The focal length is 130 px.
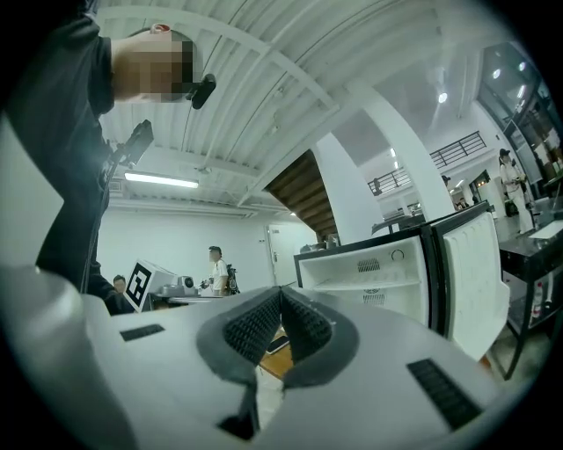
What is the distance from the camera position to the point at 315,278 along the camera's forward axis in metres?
0.51

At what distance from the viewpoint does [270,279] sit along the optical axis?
361.0 cm

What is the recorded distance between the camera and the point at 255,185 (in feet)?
8.39

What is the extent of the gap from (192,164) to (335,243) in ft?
7.41

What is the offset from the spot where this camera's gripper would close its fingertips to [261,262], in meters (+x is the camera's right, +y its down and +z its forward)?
(-0.538, 1.114, 3.544)

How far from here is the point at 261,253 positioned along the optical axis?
12.326 feet

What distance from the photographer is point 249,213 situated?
349.8cm

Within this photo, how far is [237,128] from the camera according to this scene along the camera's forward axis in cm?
158.0

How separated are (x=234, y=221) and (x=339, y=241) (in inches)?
115.32

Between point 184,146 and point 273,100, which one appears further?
point 184,146

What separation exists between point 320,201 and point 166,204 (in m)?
3.43

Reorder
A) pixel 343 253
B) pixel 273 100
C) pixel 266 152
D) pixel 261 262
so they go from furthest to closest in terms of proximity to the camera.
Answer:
pixel 261 262 → pixel 266 152 → pixel 273 100 → pixel 343 253

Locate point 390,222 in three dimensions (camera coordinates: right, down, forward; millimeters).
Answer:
(1213, 18, 1236)

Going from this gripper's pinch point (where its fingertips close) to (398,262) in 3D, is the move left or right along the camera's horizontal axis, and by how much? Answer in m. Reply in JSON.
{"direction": "right", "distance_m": 0.449}

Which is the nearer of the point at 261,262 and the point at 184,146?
the point at 184,146

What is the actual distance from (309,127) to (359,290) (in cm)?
185.6

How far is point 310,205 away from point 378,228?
1.65m

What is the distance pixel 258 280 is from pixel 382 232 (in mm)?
3116

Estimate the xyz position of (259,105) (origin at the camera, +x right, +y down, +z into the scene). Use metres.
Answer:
(-0.268, -1.430, 1.315)

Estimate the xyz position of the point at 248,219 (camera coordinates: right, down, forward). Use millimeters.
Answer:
(-962, -58, 3877)

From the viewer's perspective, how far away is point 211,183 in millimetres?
2560

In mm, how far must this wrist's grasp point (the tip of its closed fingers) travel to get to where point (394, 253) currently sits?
537

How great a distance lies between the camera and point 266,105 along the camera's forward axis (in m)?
1.34

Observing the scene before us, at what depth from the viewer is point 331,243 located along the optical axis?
142.7cm

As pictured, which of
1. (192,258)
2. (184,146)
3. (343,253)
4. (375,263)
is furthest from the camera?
(192,258)

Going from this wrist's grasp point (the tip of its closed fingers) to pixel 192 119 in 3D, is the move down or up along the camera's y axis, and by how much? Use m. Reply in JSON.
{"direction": "up", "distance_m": 1.335}
